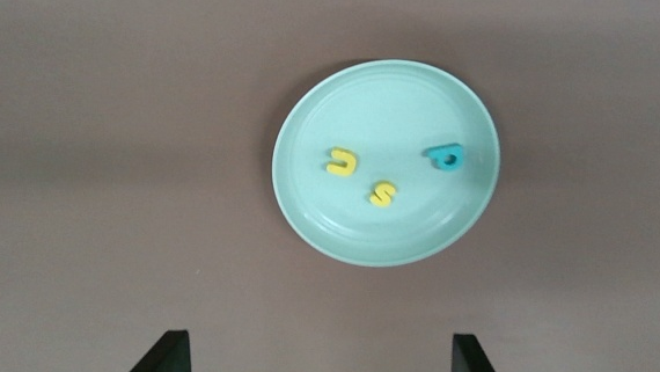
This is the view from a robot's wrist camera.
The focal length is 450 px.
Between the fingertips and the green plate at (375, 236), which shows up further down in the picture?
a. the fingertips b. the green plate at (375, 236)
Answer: a
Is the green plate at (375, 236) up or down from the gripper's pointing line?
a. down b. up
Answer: a
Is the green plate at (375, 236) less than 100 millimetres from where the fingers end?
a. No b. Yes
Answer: a
